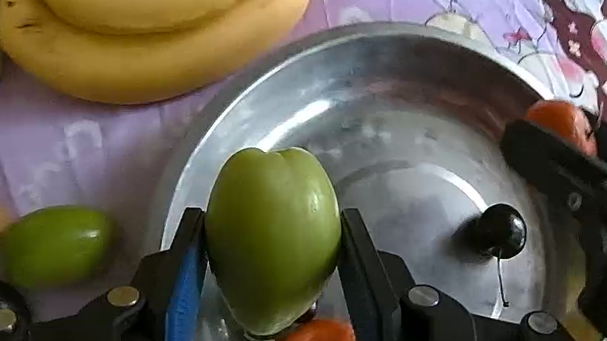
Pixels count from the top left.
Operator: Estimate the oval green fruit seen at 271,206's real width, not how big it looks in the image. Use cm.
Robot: 3.6
